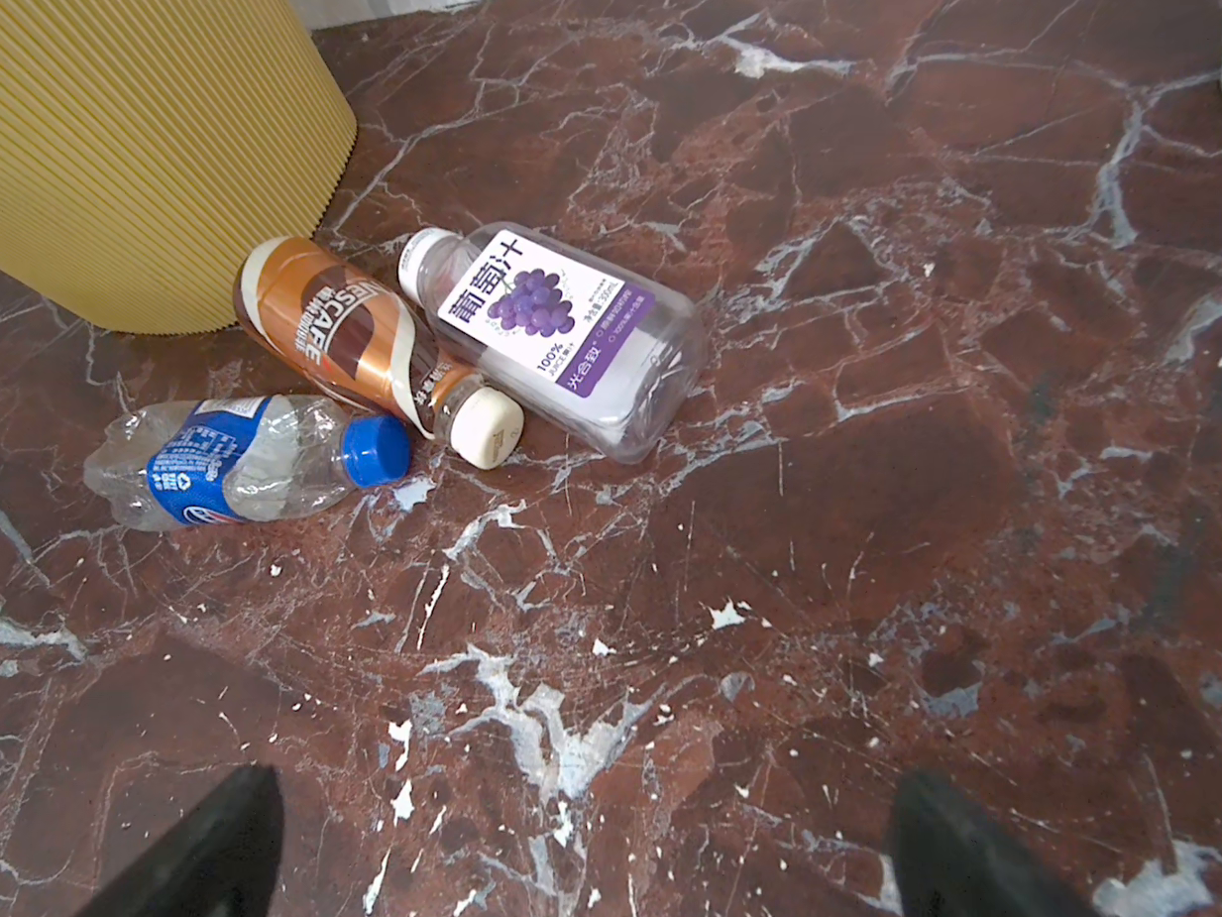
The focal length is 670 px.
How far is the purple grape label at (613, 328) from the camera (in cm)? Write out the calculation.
Actual size: about 5.1 cm
Edge pixels: (570, 391), (641, 289)
Apparent size = sqrt((641 - 570)^2 + (391 - 289)^2) = 124 px
Distance from the camera = focal length * actual size / apparent size = 670 * 5.1 / 124 = 27.6 cm
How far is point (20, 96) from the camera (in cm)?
28.9
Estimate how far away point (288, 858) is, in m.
0.264
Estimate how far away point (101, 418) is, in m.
0.426
